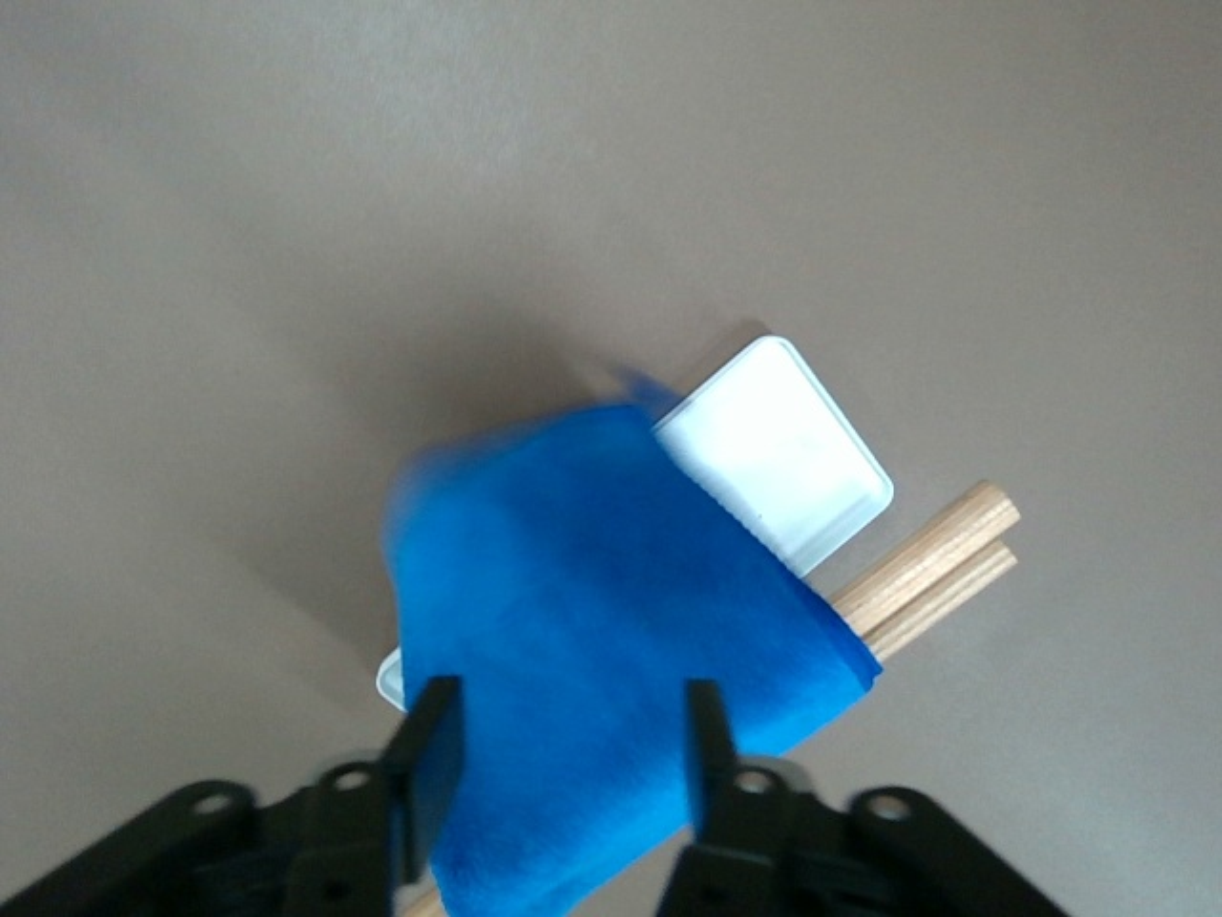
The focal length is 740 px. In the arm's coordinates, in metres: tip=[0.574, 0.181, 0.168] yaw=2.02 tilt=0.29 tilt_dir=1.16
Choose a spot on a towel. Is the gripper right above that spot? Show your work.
Towel: at (569, 574)
Where the gripper would land: (560, 700)
Error right in the picture ≈ 0.007 m
Error up in the picture ≈ 0.018 m
Picture right, in the arm's axes = (cos(yaw), sin(yaw)) = (cos(2.02), sin(2.02)) = (-0.434, 0.901)
Picture up, in the arm's axes = (-sin(yaw), cos(yaw)) = (-0.901, -0.434)
Move = error right * picture right + error up * picture up = 0.007 * (-0.434, 0.901) + 0.018 * (-0.901, -0.434) = (-0.019, -0.002) m
New position = tip + move = (0.574, 0.181) + (-0.019, -0.002) = (0.555, 0.179) m
Length of the move = sqrt((-0.019)^2 + (-0.002)^2) = 0.019 m
Lined up (within 0.02 m)? 0.019 < 0.02, so yes
